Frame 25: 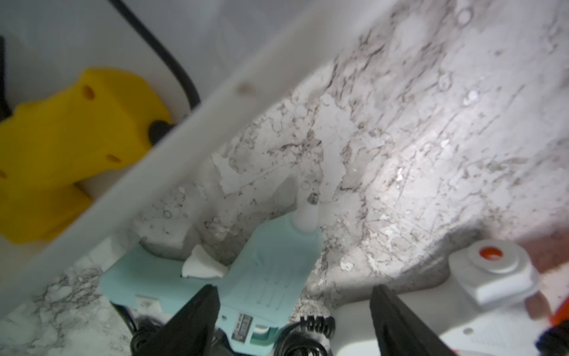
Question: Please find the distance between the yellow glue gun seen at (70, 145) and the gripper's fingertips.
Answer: About 0.108 m

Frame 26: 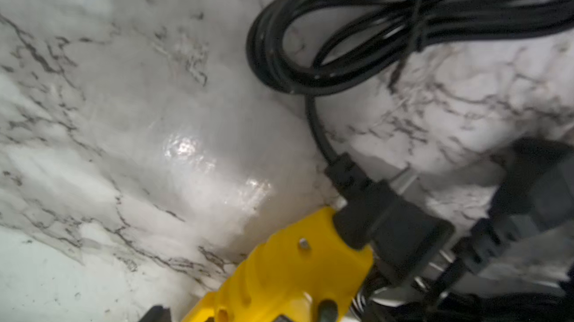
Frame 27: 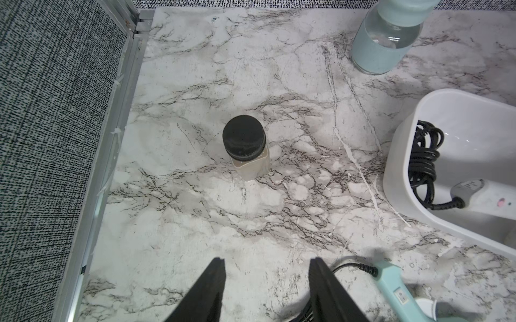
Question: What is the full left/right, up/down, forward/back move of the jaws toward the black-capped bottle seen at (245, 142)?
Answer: 0.018 m to the left, then 0.027 m up, then 0.103 m forward

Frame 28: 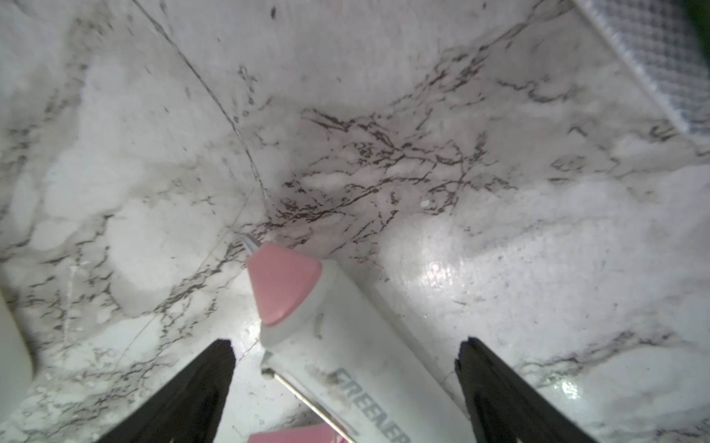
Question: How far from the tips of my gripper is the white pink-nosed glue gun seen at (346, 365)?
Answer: About 0.005 m

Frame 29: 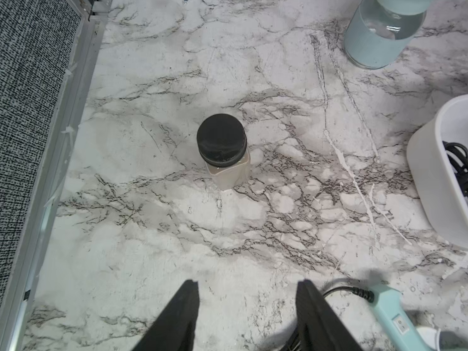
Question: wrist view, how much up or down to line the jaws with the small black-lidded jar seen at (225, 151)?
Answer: 0.022 m up

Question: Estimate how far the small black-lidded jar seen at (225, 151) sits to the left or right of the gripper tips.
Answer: 0.015 m to the left

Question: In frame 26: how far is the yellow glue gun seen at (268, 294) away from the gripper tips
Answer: About 0.008 m

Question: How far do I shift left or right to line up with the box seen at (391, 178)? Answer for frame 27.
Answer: 0.161 m to the right

